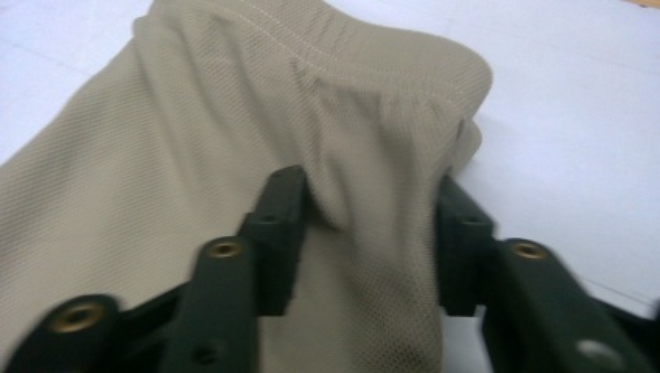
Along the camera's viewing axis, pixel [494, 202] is 115 millimetres out.
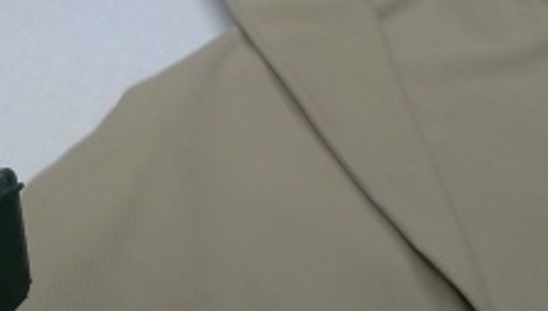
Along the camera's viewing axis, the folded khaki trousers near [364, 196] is 201 millimetres out.
